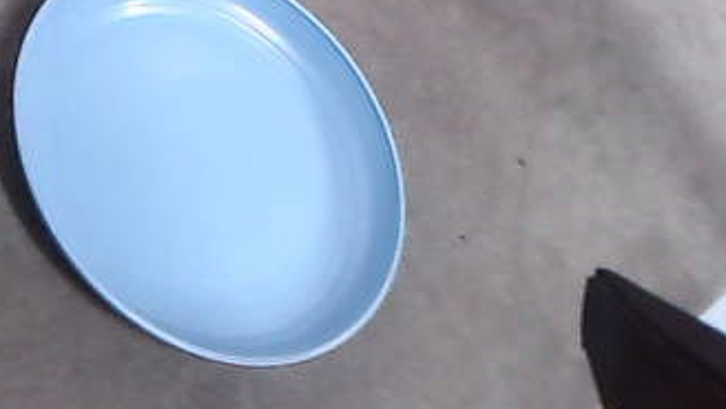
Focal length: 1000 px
Question: To spot the blue plate at (204, 155) near the beginning of an edge-to-edge sweep of the photo, should the sweep begin at the left or right edge?
(A) right
(B) left
Answer: B

Question: If the blue plate at (204, 155) were pushed to the right in the image, would it end up nearer the photo's centre?
(A) yes
(B) no
Answer: A

